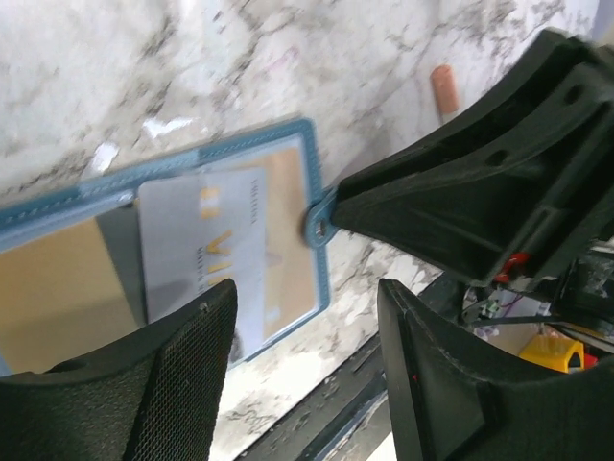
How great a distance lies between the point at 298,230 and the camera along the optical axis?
0.21 metres

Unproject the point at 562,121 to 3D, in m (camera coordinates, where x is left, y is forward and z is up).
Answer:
(-0.090, 0.142, 0.039)

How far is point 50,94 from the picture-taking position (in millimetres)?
119

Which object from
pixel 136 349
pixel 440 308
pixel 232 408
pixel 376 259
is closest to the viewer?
pixel 136 349

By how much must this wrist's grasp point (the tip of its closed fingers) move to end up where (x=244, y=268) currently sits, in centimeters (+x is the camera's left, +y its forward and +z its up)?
(2.8, 4.0, 0.3)

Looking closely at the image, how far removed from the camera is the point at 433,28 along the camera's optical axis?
25.0 cm

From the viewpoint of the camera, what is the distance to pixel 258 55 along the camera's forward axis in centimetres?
16.5

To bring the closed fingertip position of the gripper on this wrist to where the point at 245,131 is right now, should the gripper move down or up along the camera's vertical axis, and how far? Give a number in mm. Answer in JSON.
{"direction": "up", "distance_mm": 61}

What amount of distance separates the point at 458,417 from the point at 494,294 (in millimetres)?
462

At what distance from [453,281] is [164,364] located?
354 mm

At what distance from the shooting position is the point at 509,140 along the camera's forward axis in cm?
15.8

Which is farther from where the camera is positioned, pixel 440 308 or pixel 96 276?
pixel 440 308

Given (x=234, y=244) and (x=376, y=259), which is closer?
(x=234, y=244)

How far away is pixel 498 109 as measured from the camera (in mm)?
178

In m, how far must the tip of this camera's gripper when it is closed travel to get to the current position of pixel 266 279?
0.06

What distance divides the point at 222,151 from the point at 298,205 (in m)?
0.05

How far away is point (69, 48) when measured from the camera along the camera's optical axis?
120 mm

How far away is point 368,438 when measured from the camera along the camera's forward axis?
338mm

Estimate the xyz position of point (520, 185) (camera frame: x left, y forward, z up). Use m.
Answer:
(-0.090, 0.170, 0.019)

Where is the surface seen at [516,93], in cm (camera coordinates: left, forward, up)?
(-8.9, 17.3, 5.8)

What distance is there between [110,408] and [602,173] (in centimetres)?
17.3

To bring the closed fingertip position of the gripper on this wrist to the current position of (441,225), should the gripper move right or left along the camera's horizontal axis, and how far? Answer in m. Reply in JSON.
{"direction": "right", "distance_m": 0.063}

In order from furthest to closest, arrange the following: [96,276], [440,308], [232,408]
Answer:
[440,308], [232,408], [96,276]

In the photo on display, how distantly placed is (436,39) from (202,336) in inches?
9.33

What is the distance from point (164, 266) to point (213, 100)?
0.07 metres

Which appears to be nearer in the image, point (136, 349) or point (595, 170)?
point (136, 349)

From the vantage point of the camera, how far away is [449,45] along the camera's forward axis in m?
0.27
